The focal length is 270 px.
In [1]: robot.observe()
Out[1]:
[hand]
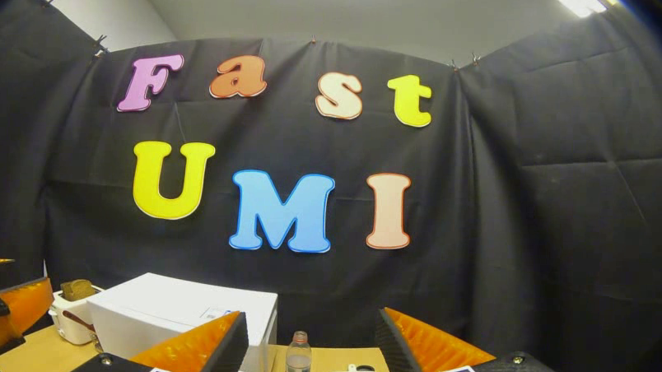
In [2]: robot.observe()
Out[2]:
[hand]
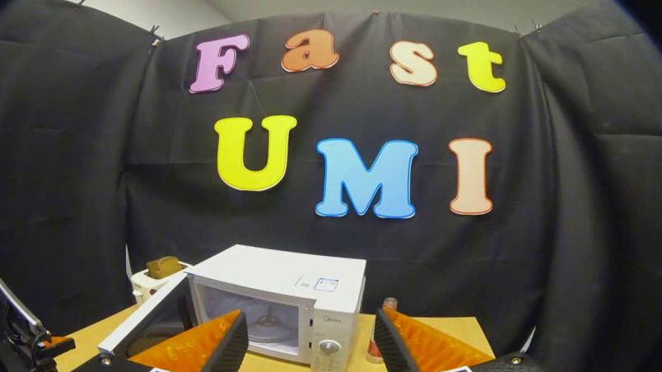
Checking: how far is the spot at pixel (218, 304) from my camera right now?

58.4 centimeters.

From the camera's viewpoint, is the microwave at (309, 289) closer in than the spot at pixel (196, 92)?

Yes.

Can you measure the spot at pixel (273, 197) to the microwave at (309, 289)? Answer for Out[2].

50.9 centimeters.

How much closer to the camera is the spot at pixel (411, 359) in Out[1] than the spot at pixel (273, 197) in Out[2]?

86.2 centimeters.

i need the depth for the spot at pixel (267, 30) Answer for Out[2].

98.7 centimeters.

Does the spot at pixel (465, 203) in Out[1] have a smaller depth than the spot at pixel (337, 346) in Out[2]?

No.

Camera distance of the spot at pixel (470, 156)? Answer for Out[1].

99.1 centimeters.

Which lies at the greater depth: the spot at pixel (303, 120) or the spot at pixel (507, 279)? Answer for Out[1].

The spot at pixel (303, 120).

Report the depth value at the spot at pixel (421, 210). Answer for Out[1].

96.2 centimeters.

